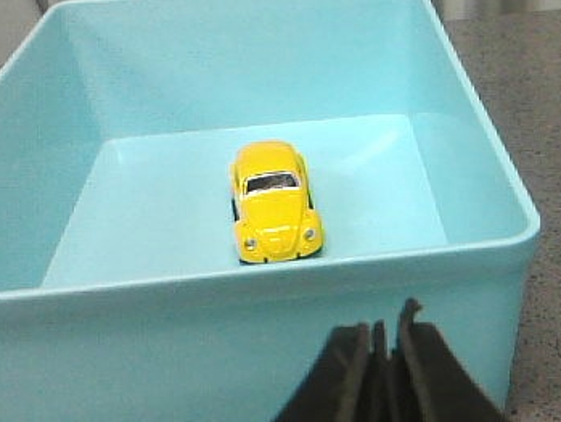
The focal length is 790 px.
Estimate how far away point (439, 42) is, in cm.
42.5
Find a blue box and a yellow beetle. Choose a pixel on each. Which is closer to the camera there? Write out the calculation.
Blue box: pixel (69, 324), depth ~ 26.3 cm
Yellow beetle: pixel (277, 227), depth ~ 41.7 cm
Comparison: 26.3 < 41.7
Answer: blue box
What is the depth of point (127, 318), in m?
0.264
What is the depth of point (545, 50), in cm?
67.2
